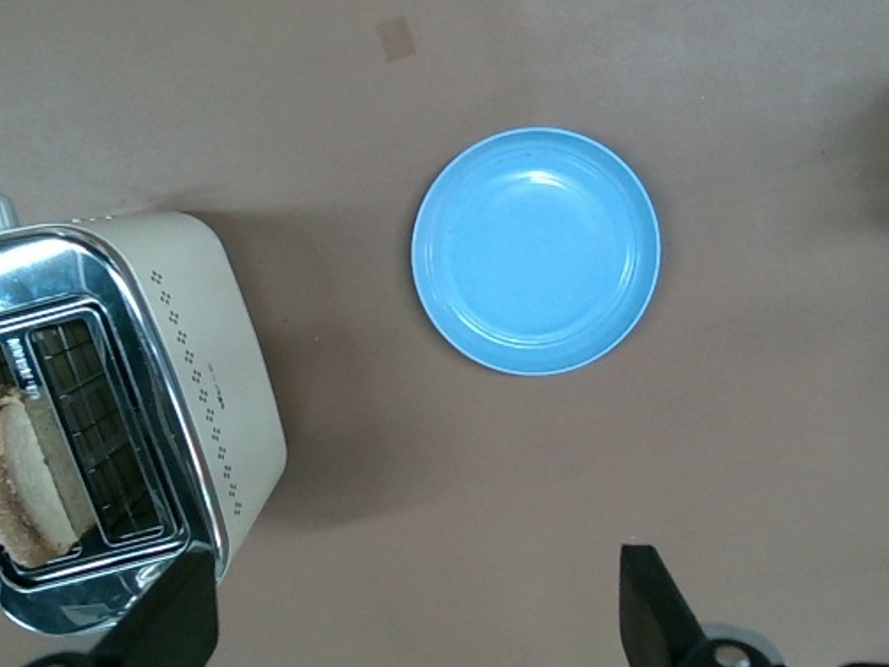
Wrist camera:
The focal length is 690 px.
**When adding a border on one side to centre the toaster, which side gets the border, left or right?**
Left

**Relative to the gripper in the camera image, which side does the toaster occupy, right or left?**
Left

